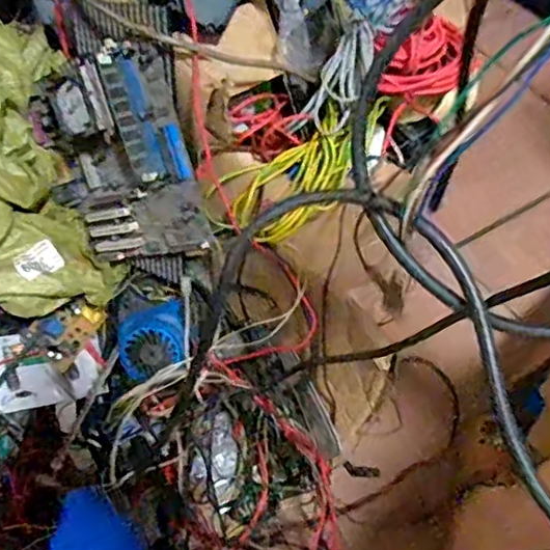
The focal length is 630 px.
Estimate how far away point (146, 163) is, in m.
0.727
